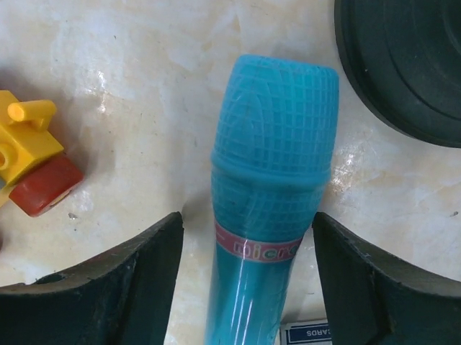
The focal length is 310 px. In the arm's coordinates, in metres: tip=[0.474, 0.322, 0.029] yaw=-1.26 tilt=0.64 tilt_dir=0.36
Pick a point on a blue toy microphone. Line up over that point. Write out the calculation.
Blue toy microphone: at (272, 154)
Going straight down, the gripper lands at: (248, 217)
Gap right in the picture ≈ 0.009 m
Gap up in the picture ≈ 0.038 m
Picture right, in the arm's axes = (cos(yaw), sin(yaw)) = (cos(-1.26), sin(-1.26)) = (0.306, -0.952)
Picture up, in the arm's axes = (-sin(yaw), cos(yaw)) = (0.952, 0.306)
Move = gap right * picture right + gap up * picture up = 0.009 * (0.306, -0.952) + 0.038 * (0.952, 0.306) = (0.039, 0.003) m
Goal = tip + move = (0.474, 0.322) + (0.039, 0.003) = (0.513, 0.325) m
Length of the move = sqrt(0.039^2 + 0.003^2) = 0.039 m
Already lined up (within 0.02 m)? 0.039 >= 0.02, so no
